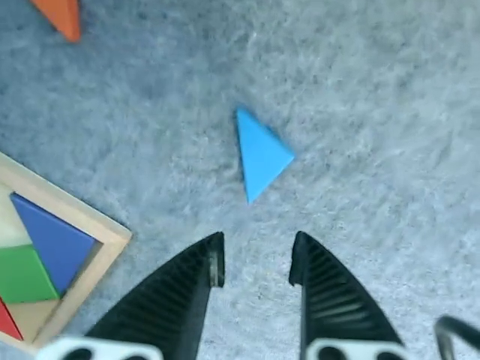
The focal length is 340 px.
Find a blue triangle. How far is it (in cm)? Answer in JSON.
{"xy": [265, 155], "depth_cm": 16.0}
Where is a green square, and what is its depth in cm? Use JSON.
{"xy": [25, 283], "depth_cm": 19.3}
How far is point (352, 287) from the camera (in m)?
0.10
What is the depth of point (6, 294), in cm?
19.7
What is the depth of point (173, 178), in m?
0.17
